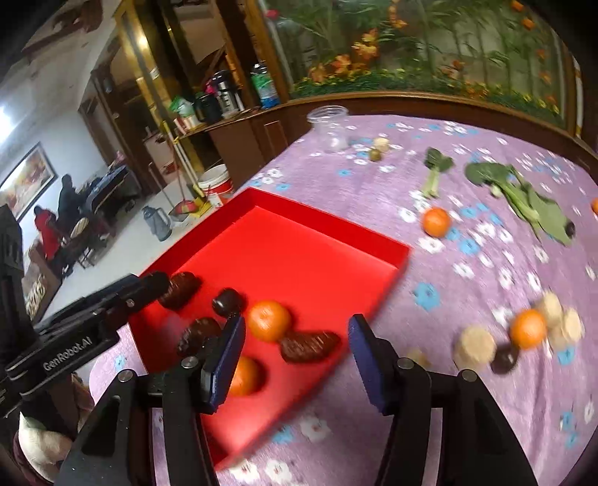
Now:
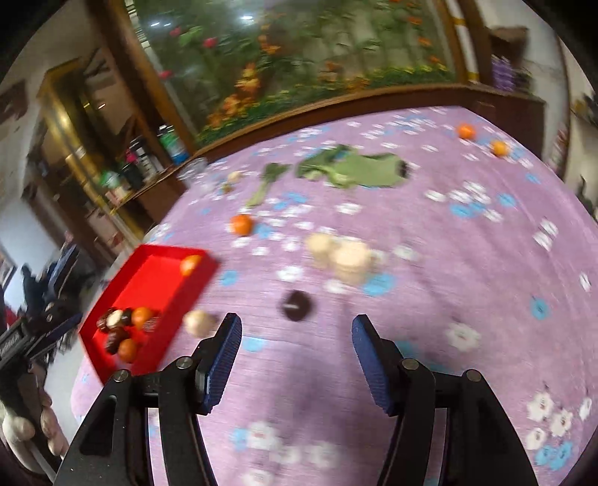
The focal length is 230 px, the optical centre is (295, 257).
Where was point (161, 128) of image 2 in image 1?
[255, 67]
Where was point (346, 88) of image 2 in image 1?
[465, 90]
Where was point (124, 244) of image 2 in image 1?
[179, 174]
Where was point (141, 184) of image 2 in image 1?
[219, 118]
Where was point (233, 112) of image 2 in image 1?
[342, 73]
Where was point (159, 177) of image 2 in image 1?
[239, 116]
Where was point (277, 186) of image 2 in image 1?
[451, 182]
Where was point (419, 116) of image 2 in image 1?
[557, 163]
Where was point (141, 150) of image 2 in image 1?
[223, 85]
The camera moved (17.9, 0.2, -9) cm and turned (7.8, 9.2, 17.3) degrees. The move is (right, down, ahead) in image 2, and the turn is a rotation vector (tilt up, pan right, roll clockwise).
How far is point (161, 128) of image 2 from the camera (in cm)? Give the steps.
In image 1: (255, 67)
Lens distortion: too large to triangulate
Depth ≈ 118.0 cm
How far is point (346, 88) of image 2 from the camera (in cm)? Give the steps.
In image 1: (465, 90)
Lens distortion: too large to triangulate
Depth ≈ 99.2 cm
